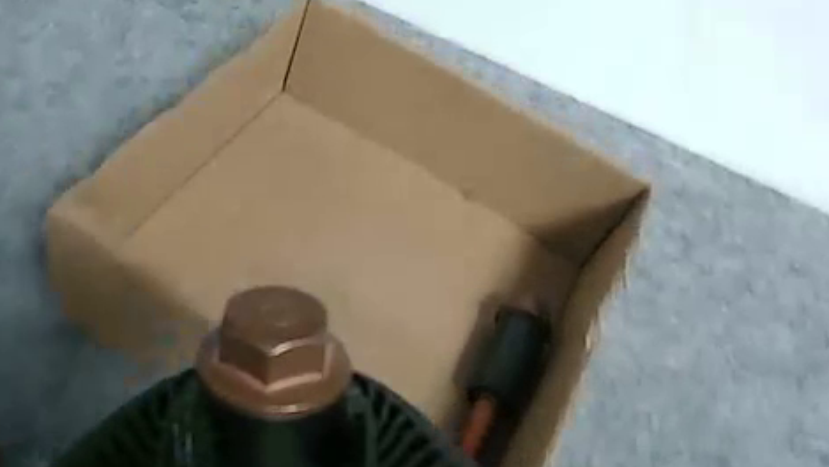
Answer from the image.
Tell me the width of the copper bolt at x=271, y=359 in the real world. 0.019 m
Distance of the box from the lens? 0.330 m
